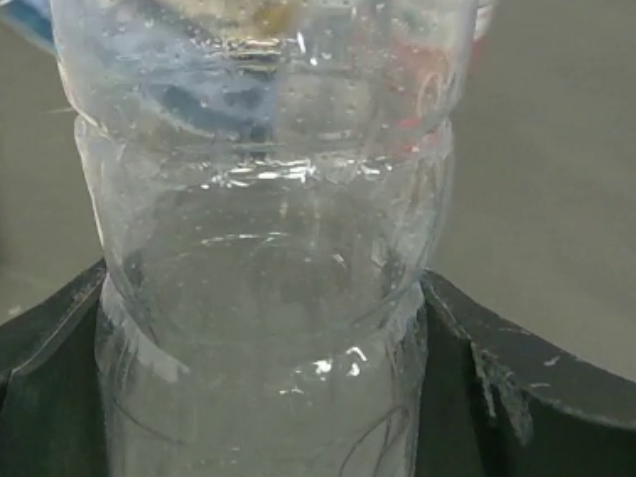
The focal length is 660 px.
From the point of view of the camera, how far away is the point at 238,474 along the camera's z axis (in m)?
0.077

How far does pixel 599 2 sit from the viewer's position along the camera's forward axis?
0.623 metres

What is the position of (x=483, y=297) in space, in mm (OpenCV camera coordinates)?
(116, 41, 484)

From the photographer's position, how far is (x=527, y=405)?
0.236 ft

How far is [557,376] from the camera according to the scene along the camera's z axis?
0.083m

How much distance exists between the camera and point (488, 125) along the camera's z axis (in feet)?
1.809

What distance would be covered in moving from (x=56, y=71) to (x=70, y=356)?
532mm

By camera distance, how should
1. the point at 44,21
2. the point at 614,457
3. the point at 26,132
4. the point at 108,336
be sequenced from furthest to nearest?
the point at 44,21, the point at 26,132, the point at 108,336, the point at 614,457

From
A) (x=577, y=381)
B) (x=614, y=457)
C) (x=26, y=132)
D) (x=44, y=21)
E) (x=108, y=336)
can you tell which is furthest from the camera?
(x=44, y=21)

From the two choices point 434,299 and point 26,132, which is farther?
point 26,132

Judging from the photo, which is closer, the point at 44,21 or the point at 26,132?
the point at 26,132

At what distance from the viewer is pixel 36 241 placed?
1.595ft

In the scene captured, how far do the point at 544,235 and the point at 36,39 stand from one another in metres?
0.468

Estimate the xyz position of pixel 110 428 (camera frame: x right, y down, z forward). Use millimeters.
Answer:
(-36, 33, 113)

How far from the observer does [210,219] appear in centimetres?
8.1

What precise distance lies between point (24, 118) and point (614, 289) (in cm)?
48.2

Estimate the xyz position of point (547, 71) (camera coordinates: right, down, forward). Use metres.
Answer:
(0.198, -0.146, 0.580)

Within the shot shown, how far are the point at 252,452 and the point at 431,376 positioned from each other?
42 millimetres

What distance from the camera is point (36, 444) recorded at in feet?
0.268

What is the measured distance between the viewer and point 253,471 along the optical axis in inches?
3.02

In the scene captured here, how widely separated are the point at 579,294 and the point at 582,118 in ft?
0.522

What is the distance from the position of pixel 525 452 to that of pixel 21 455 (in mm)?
56

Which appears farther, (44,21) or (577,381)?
(44,21)
